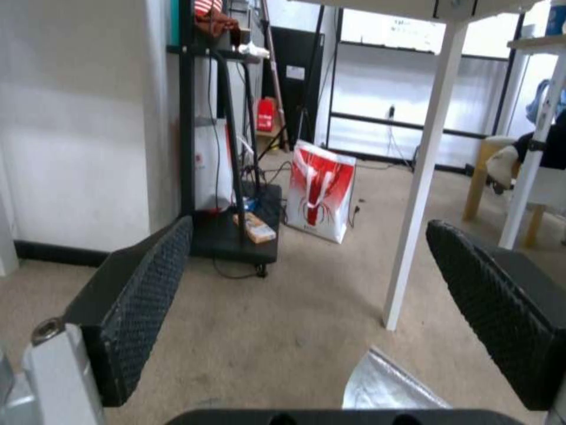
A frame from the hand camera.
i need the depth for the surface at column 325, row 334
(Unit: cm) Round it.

86 cm

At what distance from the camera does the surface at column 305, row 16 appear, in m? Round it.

2.54 m

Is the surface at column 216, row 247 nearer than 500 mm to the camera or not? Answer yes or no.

no

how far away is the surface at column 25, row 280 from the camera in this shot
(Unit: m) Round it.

0.88 m

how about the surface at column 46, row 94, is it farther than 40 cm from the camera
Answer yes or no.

yes

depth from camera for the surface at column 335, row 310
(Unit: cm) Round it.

95 cm

